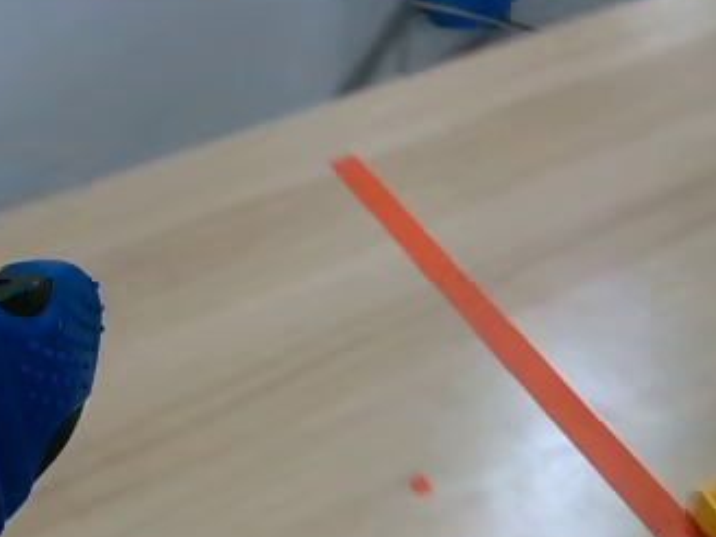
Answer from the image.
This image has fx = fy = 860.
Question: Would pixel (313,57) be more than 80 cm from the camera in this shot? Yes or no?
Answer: Yes

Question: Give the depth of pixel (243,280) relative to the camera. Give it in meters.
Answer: Maybe 0.49 m.

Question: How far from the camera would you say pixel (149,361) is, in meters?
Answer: Pixel (149,361) sits about 0.45 m away.

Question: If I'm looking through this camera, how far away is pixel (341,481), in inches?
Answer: 16 in from the camera.

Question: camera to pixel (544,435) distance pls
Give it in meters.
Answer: 0.41 m, roughly.

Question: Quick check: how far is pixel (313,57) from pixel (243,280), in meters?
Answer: It comes to 1.24 m.

